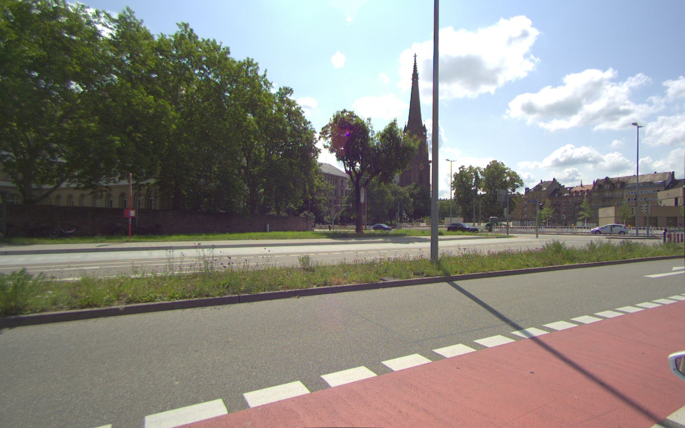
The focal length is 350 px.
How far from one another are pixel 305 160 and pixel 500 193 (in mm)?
23413

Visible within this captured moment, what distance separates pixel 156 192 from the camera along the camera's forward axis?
40606 millimetres

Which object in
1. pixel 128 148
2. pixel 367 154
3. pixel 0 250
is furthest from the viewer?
pixel 367 154

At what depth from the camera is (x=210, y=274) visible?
643 centimetres

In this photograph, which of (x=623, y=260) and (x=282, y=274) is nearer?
(x=282, y=274)

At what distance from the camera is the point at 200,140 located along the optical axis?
99.2ft

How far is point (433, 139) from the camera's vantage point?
9662 mm

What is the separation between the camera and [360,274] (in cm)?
739

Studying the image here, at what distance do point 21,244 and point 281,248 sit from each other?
11.5 metres

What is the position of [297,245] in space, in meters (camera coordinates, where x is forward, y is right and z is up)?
(19.29, -2.63, -1.52)

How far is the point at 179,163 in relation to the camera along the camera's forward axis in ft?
98.3

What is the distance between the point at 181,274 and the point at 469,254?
7.92 meters

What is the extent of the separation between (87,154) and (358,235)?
2273 centimetres

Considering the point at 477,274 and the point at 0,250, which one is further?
the point at 0,250

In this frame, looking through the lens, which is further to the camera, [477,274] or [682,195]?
[682,195]

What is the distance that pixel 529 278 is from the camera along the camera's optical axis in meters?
8.61

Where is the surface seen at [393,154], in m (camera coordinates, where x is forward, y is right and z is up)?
(30.70, 4.21, 5.22)

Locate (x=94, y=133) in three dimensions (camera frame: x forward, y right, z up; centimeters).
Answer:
(2388, -1703, 542)

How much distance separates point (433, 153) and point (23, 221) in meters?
29.4

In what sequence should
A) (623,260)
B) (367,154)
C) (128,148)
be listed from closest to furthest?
(623,260)
(128,148)
(367,154)

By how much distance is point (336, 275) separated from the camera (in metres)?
7.44

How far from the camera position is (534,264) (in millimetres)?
10102

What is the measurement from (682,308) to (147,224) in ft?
114
